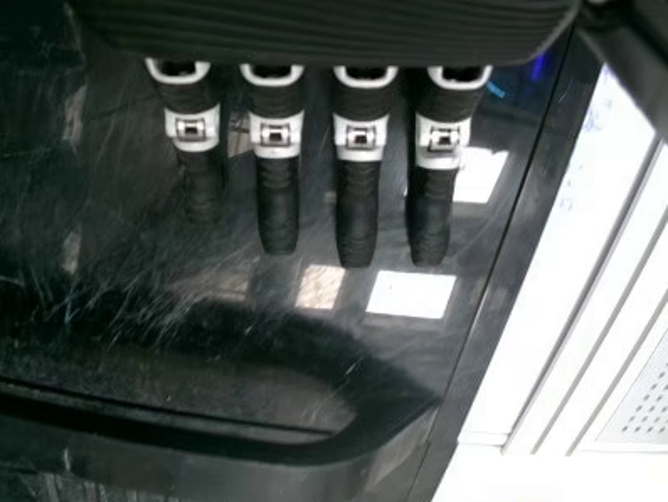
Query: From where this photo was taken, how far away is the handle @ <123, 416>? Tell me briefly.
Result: About 7.5 inches from the camera.
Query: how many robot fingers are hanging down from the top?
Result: There are four fingers.
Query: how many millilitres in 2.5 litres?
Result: 2500 ml
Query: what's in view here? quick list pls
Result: Black and white robot fingers, a scratched glossy black surface with a dark curved recess or handle, and white panels on the right.
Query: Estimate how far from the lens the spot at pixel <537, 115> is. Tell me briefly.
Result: Roughly 6.1 inches.
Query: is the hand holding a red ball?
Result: No, no ball in view.
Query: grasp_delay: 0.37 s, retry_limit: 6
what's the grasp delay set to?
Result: 0.37 s
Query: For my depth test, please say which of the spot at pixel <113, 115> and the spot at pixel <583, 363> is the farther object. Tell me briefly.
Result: My answer is the spot at pixel <583, 363>.
